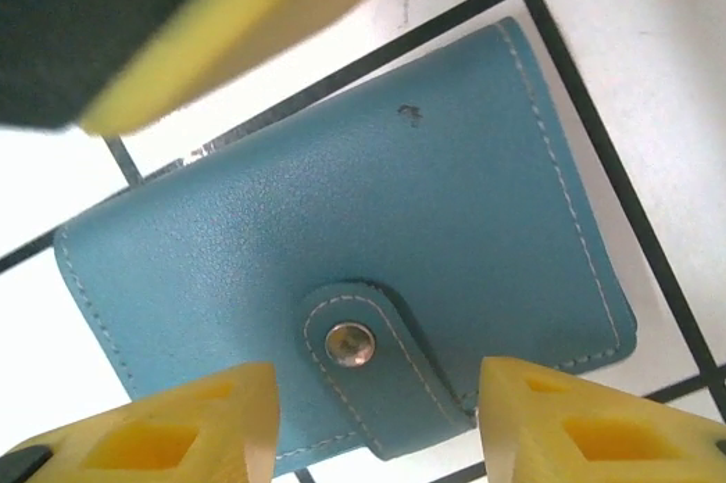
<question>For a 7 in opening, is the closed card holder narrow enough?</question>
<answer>Yes</answer>
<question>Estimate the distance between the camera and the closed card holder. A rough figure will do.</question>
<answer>The depth of the closed card holder is 4 in.</answer>
